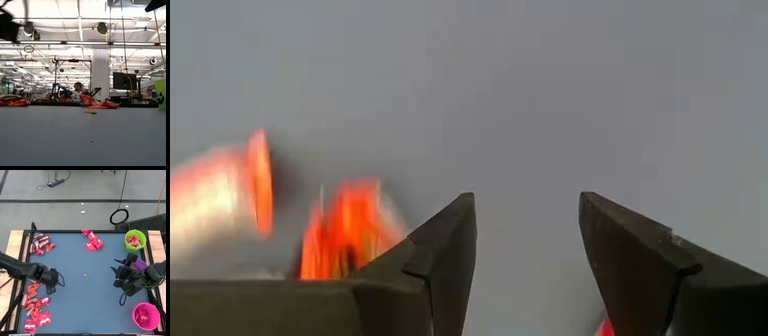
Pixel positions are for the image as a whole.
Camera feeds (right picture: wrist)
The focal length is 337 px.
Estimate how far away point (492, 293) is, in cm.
18.2
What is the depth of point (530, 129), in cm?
16.8
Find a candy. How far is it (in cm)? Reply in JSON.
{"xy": [342, 232], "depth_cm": 15.6}
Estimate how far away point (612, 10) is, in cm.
16.0
